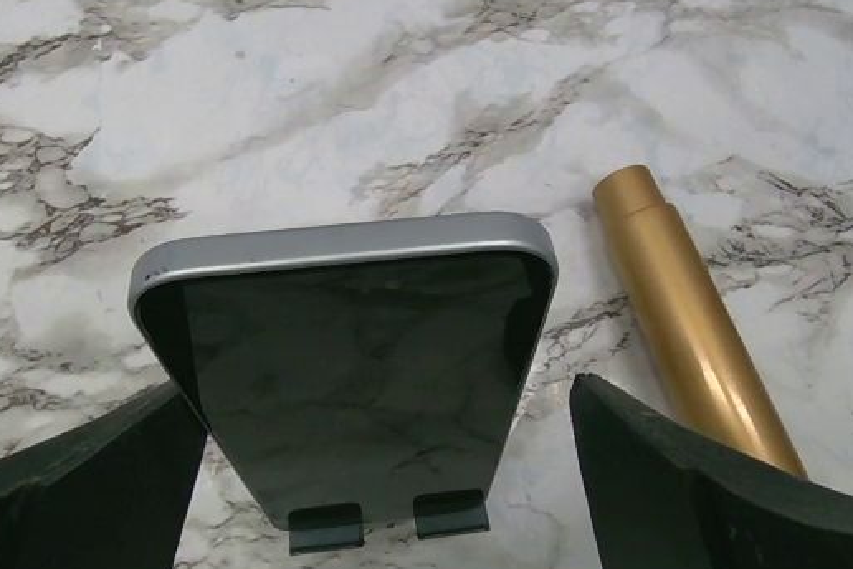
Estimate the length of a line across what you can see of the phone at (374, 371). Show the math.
Real size: about 7.0 cm
Opposite edges: (181, 389), (530, 358)
Size in pixels = sqrt((530 - 181)^2 + (389 - 358)^2) = 350 px
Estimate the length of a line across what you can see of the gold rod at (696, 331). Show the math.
Real size: about 3.1 cm
Opposite edges: (652, 353), (727, 316)
Size in pixels = sqrt((727 - 652)^2 + (353 - 316)^2) = 84 px
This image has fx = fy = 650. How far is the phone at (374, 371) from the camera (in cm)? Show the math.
Distance = focal length * real size / size in pixels = 650 * 7.0 / 350 = 13.0 cm
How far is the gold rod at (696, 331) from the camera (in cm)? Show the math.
Distance = focal length * real size / size in pixels = 650 * 3.1 / 84 = 24.0 cm
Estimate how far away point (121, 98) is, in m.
0.29
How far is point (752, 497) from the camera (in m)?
0.08
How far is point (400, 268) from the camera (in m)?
0.10
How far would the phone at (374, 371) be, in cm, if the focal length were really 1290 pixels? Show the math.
Distance = focal length * real size / size in pixels = 1290 * 7.0 / 350 = 25.8 cm
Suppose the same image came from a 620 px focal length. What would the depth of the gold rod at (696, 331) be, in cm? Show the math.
Distance = focal length * real size / size in pixels = 620 * 3.1 / 84 = 22.9 cm
